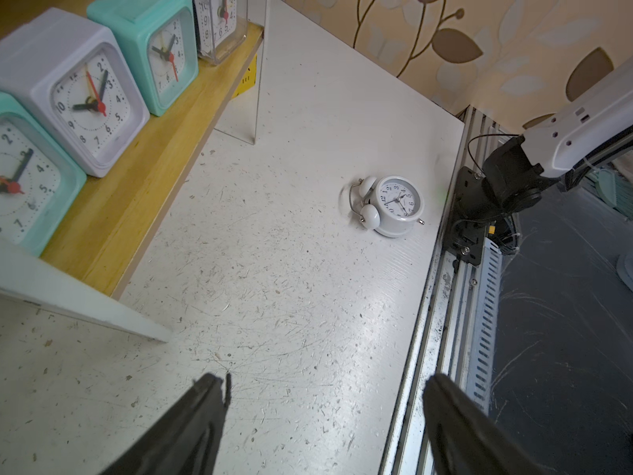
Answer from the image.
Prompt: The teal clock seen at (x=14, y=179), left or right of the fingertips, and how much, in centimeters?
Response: Left 15.4 centimeters.

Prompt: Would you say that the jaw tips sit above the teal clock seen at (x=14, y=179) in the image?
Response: No.

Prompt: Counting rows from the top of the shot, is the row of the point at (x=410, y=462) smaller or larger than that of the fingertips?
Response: Larger.

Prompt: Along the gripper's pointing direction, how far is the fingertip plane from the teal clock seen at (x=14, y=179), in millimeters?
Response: 67 millimeters.

